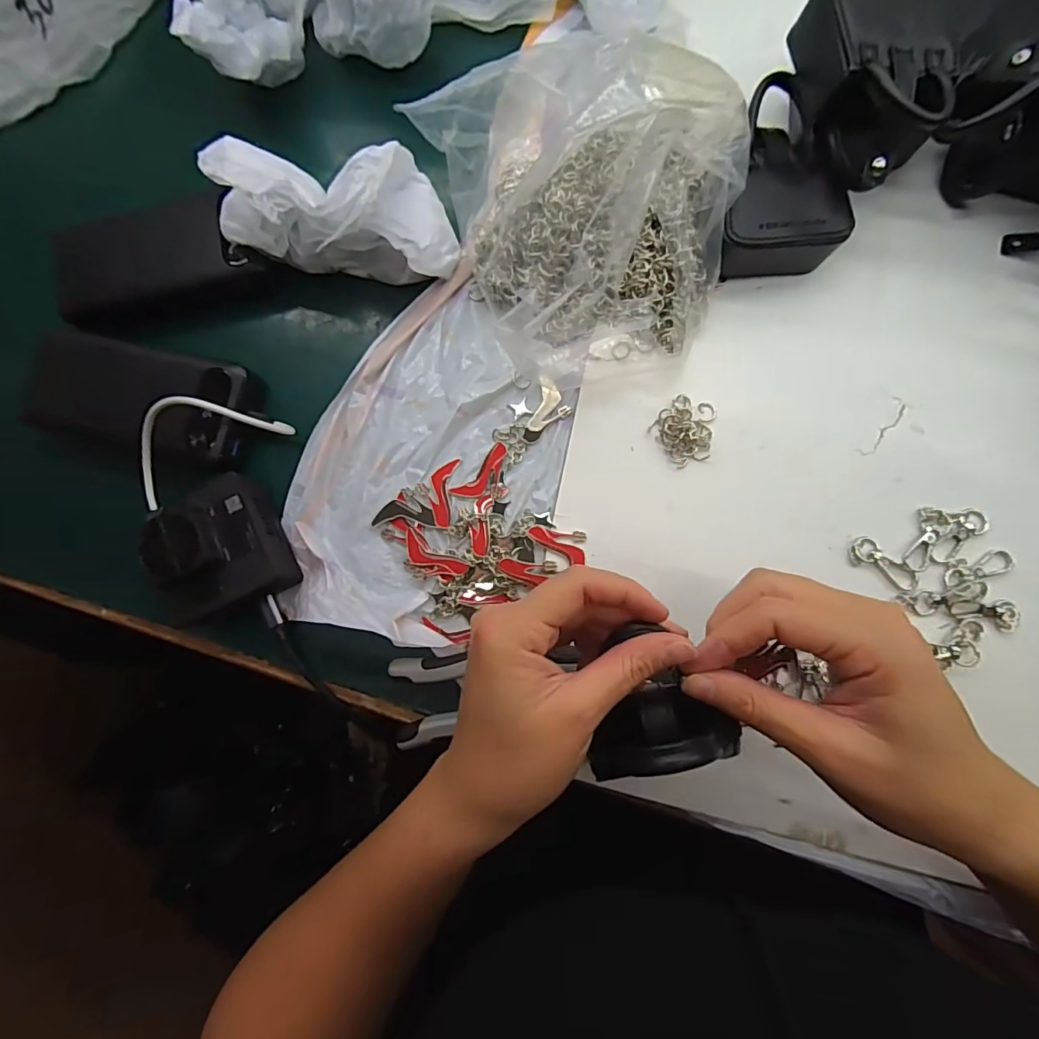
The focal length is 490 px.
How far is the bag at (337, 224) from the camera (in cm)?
30.3
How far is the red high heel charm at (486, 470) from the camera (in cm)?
32.0
